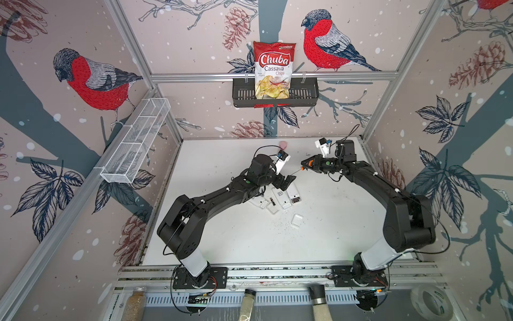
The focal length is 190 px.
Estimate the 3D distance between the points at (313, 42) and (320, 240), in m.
0.87
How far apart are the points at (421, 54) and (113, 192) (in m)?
1.39
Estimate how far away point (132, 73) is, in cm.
85.3
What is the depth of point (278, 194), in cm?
96.5
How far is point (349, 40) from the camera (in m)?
0.86
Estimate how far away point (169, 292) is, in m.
0.72
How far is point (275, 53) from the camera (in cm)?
82.9
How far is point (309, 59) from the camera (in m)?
0.92
